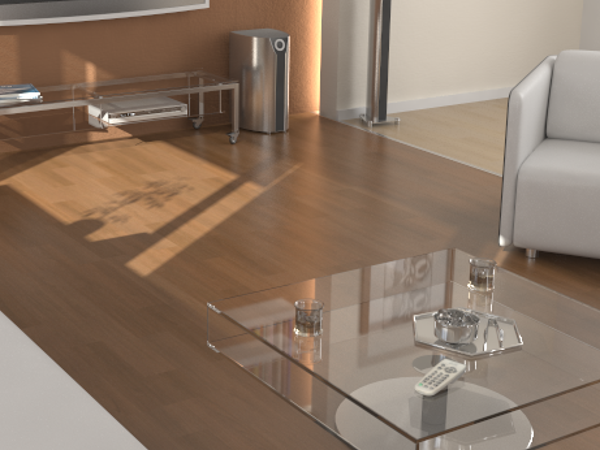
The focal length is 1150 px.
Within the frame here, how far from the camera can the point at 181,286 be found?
13.5 feet

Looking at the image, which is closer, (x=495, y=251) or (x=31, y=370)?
(x=31, y=370)

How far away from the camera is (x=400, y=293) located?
3.29 metres

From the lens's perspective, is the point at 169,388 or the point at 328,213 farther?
the point at 328,213

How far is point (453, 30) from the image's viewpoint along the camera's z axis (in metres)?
6.99

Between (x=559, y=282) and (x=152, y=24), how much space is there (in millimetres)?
2852

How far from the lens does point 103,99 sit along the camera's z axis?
18.3ft

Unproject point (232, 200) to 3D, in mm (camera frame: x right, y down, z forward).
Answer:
(-302, -108, 5123)

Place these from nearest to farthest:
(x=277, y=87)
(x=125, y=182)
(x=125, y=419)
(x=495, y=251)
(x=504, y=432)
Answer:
(x=504, y=432) → (x=125, y=419) → (x=495, y=251) → (x=125, y=182) → (x=277, y=87)

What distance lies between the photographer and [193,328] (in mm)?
3774

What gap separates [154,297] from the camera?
4022 millimetres

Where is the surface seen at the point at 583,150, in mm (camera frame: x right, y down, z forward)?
(1121, -297, 4594)

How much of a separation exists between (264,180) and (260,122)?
0.93 metres

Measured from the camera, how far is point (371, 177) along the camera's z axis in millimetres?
5528

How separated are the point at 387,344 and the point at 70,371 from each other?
3.40ft

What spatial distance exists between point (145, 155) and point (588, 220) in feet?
8.02

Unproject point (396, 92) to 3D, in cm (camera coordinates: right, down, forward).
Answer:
(57, -79, 687)

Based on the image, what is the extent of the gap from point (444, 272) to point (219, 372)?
0.74 m

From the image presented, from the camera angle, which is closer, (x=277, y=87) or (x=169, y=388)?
(x=169, y=388)

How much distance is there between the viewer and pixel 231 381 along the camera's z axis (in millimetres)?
3410

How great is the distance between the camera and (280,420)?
10.5 ft

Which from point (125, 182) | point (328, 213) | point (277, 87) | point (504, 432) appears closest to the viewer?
point (504, 432)

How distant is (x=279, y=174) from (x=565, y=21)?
2.89 metres
